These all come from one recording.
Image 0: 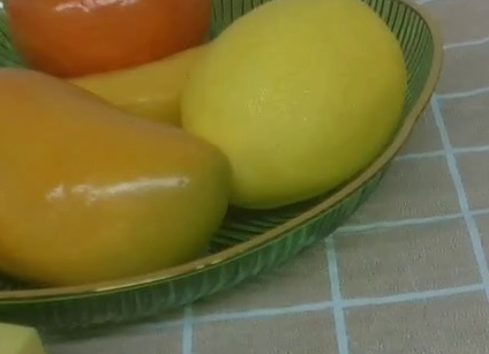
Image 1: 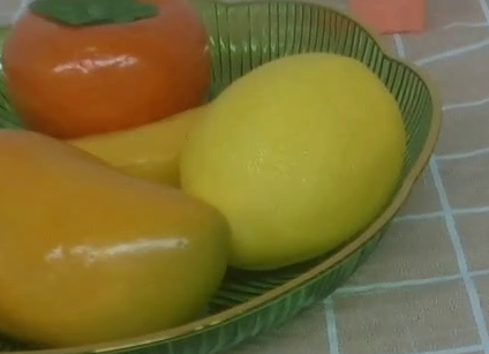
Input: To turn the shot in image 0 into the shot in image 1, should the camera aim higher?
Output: Yes
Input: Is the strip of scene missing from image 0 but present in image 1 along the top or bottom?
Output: Top
